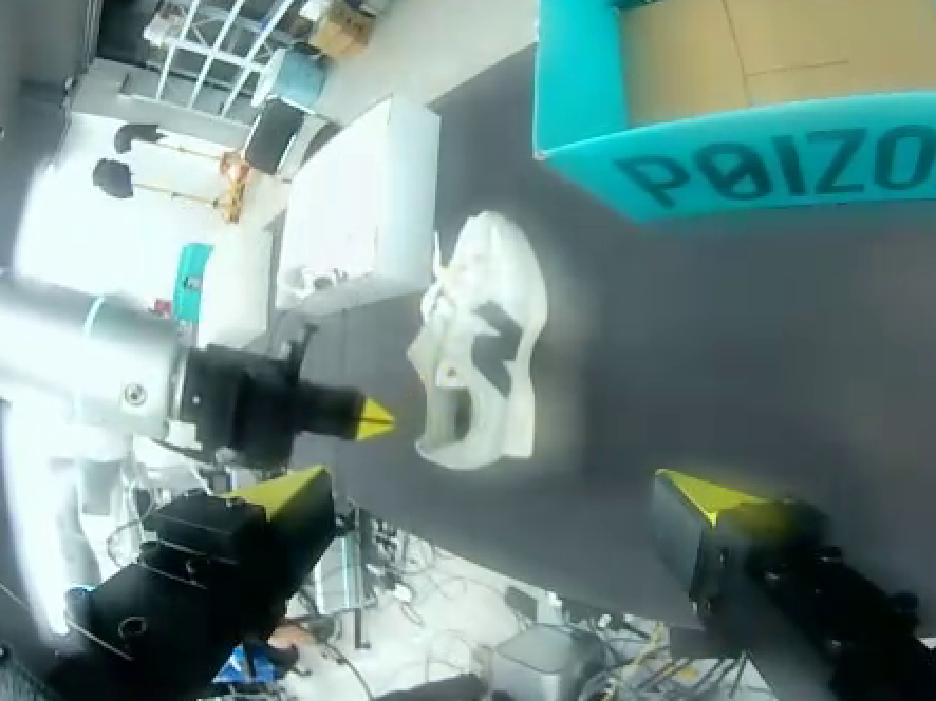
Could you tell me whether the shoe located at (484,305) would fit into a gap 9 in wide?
yes
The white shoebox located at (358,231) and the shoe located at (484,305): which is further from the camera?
the white shoebox
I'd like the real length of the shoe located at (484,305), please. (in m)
0.282 m
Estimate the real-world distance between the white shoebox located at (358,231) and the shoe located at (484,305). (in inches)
10.0 in
